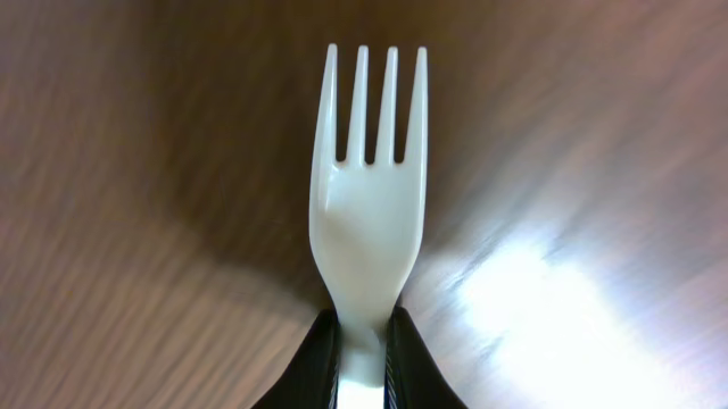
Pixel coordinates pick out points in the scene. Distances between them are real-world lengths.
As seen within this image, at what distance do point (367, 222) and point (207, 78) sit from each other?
0.048m

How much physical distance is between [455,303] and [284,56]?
0.072 m

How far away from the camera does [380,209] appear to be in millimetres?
85

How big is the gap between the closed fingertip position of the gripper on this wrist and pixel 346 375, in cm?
1.3

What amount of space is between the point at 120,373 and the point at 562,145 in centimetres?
14.3

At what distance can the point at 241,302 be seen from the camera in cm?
10.2

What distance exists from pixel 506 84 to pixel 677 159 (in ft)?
0.130

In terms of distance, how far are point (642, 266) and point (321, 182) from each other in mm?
78

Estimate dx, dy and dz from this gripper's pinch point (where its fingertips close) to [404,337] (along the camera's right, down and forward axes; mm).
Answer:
(9, -6, -17)

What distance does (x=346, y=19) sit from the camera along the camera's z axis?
0.073 meters

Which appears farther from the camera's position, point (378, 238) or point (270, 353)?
point (270, 353)

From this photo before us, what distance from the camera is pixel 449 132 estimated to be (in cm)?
7.9

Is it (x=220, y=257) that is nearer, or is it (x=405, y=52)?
(x=405, y=52)

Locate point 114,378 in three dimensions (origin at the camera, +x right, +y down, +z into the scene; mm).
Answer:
(-80, 57, 118)

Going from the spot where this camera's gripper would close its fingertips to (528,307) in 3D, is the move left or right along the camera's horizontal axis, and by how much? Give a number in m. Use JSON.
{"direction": "right", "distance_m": 0.043}

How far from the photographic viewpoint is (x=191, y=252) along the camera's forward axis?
9.7cm

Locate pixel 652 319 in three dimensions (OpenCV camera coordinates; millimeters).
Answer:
(73, 29, 91)

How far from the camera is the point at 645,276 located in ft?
0.285

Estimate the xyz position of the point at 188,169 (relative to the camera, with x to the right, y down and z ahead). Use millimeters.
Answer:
(-41, -8, 88)

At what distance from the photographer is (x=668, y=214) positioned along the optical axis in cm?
8.1

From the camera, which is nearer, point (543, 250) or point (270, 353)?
point (543, 250)

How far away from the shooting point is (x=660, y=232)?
83 millimetres

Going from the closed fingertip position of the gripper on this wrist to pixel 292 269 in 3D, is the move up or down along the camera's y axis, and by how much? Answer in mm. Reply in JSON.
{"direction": "up", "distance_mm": 17}

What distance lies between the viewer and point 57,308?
0.359 feet

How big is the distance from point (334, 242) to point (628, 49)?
7.2cm
